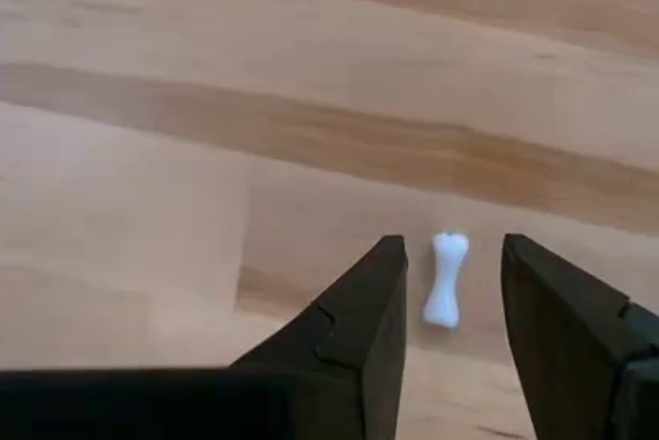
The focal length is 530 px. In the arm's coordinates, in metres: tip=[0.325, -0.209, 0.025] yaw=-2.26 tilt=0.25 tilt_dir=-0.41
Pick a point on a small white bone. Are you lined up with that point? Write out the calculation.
Small white bone: at (443, 278)
Spot straight below the gripper: (458, 221)
Gap right in the image ≈ -0.003 m
Gap up in the image ≈ -0.015 m
Image right, in the arm's axes = (cos(yaw), sin(yaw)) = (cos(-2.26), sin(-2.26)) = (-0.636, -0.772)
Image up, in the arm's axes = (-sin(yaw), cos(yaw)) = (0.772, -0.636)
Move = gap right × image right + gap up × image up = -0.003 × (-0.636, -0.772) + (-0.015) × (0.772, -0.636) = (-0.010, 0.012) m
Goal = tip + move = (0.325, -0.209) + (-0.010, 0.012) = (0.315, -0.197) m
Distance to move = √((-0.010)² + 0.012²) = 0.016 m
Lined up (within 0.02 m)? 0.016 < 0.02, so yes
